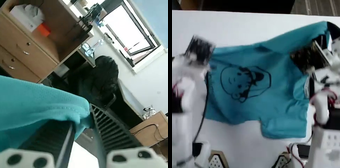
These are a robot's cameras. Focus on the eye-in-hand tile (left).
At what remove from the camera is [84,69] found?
198.5cm

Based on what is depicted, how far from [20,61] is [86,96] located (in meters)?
0.766

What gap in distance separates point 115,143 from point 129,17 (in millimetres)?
2368

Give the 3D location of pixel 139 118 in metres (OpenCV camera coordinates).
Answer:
(0.800, 0.496, 2.245)

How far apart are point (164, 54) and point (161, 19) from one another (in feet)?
1.659

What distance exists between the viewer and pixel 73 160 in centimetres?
50.1

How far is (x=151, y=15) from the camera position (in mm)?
2078

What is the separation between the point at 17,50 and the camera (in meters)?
1.362

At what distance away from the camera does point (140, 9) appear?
2.077 m

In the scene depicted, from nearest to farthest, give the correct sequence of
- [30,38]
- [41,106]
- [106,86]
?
1. [41,106]
2. [30,38]
3. [106,86]

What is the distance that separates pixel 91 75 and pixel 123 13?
99.6cm

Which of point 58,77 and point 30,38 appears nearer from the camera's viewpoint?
point 30,38

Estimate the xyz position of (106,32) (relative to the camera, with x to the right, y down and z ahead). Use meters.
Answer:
(0.334, -0.758, 2.286)

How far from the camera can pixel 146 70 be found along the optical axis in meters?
2.415

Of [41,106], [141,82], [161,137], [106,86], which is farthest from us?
[141,82]

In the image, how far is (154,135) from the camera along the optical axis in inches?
66.39

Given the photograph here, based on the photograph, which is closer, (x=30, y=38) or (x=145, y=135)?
(x=30, y=38)

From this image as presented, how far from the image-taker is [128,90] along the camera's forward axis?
2.506 meters

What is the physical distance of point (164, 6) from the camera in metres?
2.011

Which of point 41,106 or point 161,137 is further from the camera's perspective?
point 161,137

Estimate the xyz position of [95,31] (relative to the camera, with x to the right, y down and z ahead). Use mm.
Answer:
(167, -764, 2302)

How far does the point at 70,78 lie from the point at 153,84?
4.462 feet

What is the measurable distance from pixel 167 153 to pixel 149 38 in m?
1.541
